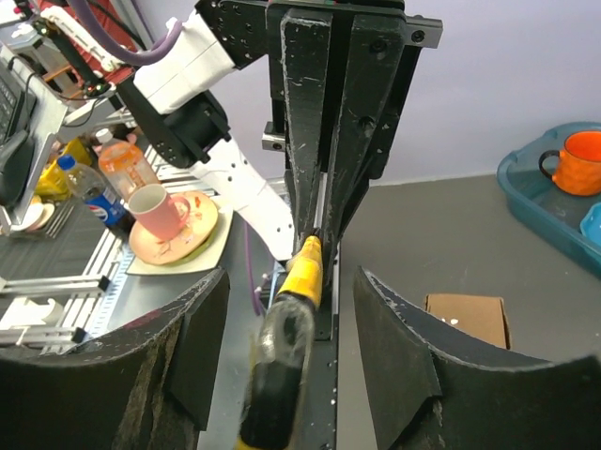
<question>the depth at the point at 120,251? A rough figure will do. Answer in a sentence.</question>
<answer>The point at 120,251 lies at roughly 33 inches from the camera.</answer>
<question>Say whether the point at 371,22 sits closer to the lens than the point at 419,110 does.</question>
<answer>yes</answer>
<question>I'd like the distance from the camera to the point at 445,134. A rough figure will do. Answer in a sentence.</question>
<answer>Relative to the camera, the point at 445,134 sits at a depth of 29 inches.</answer>
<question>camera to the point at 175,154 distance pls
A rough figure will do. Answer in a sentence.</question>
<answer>The camera sees the point at 175,154 at a depth of 18 inches.</answer>
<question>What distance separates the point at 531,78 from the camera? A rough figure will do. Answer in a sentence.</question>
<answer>The estimated depth of the point at 531,78 from the camera is 25 inches.</answer>
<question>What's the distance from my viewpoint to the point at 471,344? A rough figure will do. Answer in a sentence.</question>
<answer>The camera sees the point at 471,344 at a depth of 3 inches.</answer>
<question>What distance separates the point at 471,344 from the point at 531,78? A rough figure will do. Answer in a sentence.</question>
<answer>The actual distance between the point at 471,344 and the point at 531,78 is close to 29 inches.</answer>
